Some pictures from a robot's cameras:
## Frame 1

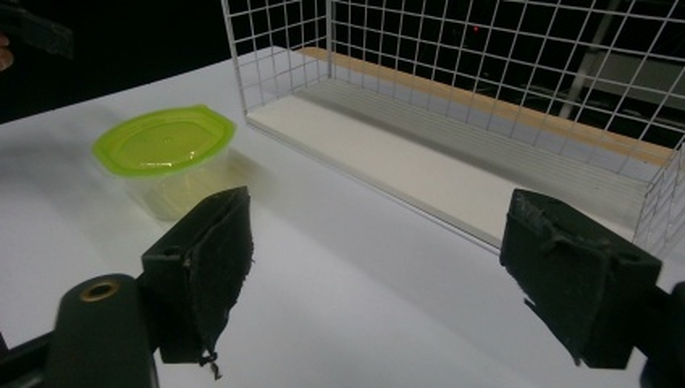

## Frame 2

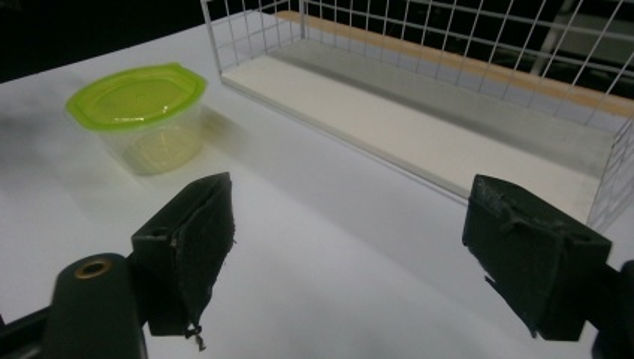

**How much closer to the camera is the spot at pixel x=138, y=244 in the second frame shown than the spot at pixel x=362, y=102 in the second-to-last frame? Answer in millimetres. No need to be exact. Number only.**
382

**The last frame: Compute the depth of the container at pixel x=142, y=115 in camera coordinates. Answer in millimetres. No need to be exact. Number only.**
250

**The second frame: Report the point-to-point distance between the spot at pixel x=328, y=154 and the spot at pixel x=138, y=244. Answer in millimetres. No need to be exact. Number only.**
249

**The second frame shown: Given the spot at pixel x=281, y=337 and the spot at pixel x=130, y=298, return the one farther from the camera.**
spot at pixel x=281, y=337

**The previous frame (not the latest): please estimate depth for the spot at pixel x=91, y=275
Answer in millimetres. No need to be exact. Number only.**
253

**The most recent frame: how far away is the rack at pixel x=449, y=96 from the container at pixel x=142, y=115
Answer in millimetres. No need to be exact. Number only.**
301

